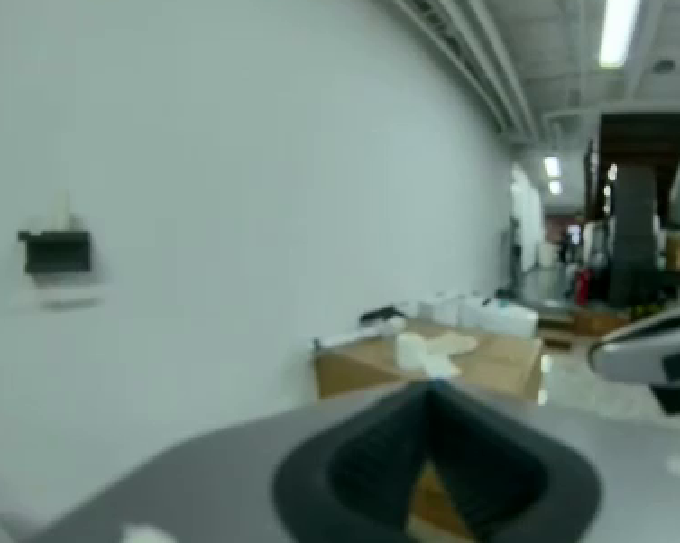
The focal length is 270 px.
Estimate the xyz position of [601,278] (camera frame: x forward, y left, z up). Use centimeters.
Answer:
(243.7, -328.1, -16.5)

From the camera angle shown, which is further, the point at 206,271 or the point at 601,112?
the point at 601,112

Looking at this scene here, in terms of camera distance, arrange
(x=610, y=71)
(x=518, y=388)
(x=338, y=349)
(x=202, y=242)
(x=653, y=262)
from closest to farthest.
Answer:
(x=518, y=388), (x=202, y=242), (x=338, y=349), (x=610, y=71), (x=653, y=262)

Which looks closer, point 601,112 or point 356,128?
point 356,128

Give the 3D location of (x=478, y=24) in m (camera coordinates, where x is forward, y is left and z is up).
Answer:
(1.258, -0.823, 1.707)

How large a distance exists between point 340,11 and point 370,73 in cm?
34.6

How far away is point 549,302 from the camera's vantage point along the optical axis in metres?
2.66

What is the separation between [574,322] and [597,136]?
2593mm

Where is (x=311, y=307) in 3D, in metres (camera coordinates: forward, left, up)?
(1.143, 0.119, -0.147)

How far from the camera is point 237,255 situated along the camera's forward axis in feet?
3.01

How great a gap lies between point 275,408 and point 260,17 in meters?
1.46

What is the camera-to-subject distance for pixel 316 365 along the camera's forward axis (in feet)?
3.80

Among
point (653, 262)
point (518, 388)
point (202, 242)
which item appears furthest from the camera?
point (653, 262)

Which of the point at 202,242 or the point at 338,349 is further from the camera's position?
the point at 338,349

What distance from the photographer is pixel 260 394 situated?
1002 mm

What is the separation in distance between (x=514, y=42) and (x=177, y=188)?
8.835 ft

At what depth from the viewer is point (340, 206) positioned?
3.929ft

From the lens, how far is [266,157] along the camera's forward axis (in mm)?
938

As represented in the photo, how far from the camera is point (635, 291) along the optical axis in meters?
1.89

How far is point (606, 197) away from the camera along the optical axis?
258.0 centimetres

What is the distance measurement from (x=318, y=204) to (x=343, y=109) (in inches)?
18.53

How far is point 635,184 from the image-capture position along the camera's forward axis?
5.881ft

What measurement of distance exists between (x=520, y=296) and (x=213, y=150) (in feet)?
11.39
